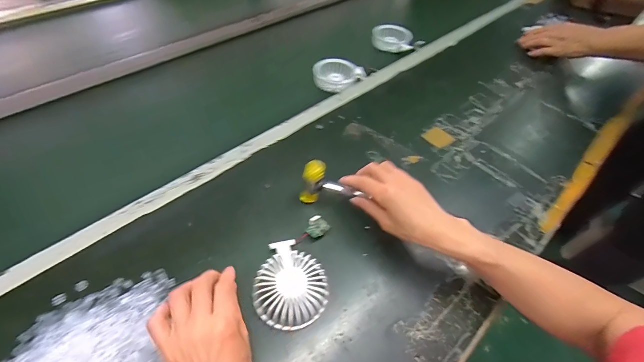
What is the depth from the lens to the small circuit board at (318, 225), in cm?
43.2
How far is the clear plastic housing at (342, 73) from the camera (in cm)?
69.1
